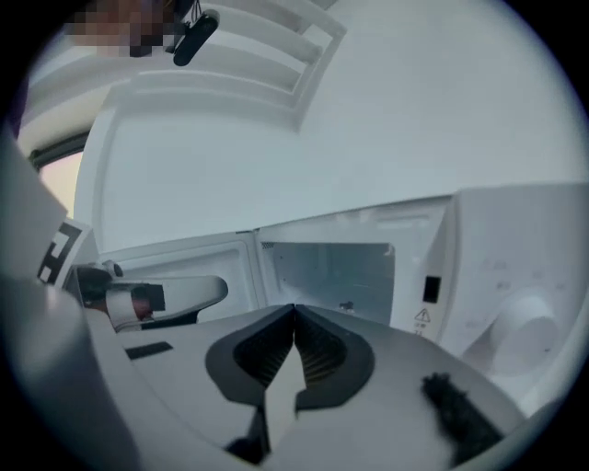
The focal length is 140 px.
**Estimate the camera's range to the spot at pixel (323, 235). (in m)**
approximately 0.158 m

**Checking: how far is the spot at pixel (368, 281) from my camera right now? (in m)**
approximately 0.376 m

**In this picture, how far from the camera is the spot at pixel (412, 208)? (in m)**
approximately 0.082 m

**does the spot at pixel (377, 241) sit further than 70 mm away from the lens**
yes

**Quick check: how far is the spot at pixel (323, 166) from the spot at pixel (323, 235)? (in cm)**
approximately 53.0 cm

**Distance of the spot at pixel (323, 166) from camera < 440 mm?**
no

